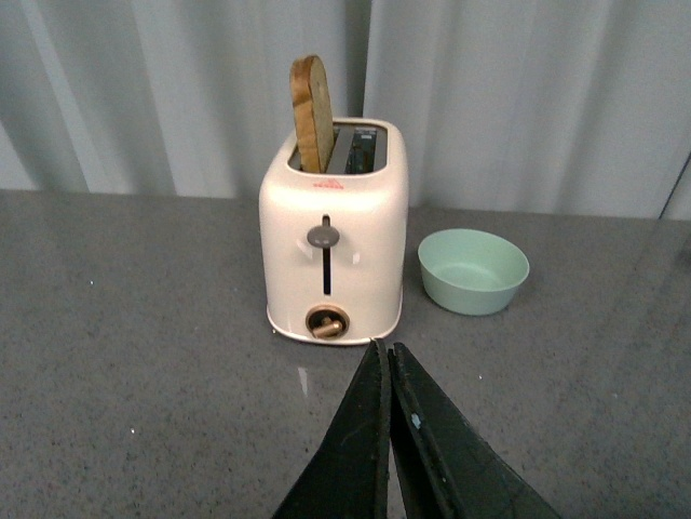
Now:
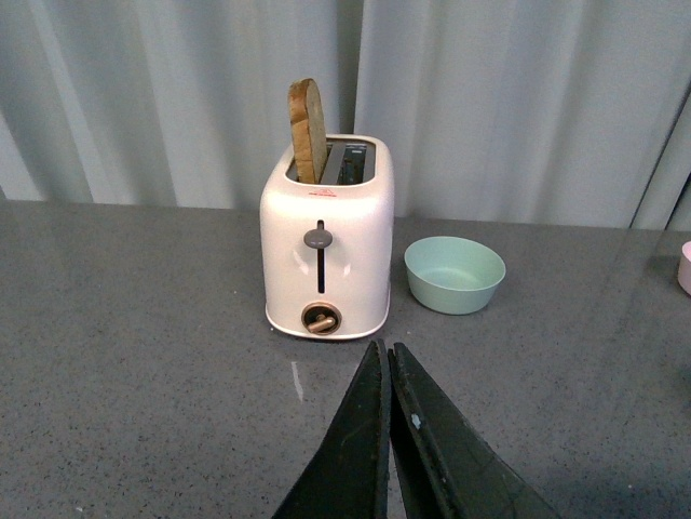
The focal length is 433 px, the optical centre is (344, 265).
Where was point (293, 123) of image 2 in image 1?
[295, 105]
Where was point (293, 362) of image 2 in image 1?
[296, 369]
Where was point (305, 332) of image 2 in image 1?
[309, 336]
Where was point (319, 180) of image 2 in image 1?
[324, 168]
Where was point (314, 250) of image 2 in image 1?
[319, 249]
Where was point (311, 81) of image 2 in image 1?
[316, 58]
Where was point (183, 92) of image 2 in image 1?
[179, 73]
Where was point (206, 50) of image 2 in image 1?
[203, 26]
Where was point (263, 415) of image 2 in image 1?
[264, 430]
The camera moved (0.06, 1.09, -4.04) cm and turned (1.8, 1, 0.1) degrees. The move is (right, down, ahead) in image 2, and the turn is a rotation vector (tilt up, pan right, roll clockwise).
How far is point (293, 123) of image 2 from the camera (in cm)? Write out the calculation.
In image 1: (295, 105)
Lens distortion: small
Without the rotation = (295, 105) rotated by (-1.8, -1, -0.1) degrees = (288, 120)
Disparity in x = 288 − 293 = -5 px, too small to triangulate
Depth by eye ≈ 40.6 cm
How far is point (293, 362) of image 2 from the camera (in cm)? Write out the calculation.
In image 1: (296, 369)
Lens distortion: small
Without the rotation = (296, 369) rotated by (-1.8, -1, -0.1) degrees = (288, 384)
Disparity in y = 384 − 362 = 22 px
Pixels from centre = 384 − 265 = 119 px
Depth = (focal length × move down − pixels from centre × move ahead) ÷ disparity = (433 × 1.09 − 119 × (-4.04)) ÷ 22 = (471.97 − (-480.76)) ÷ 22 = 952.73 ÷ 22 = 43.3 cm
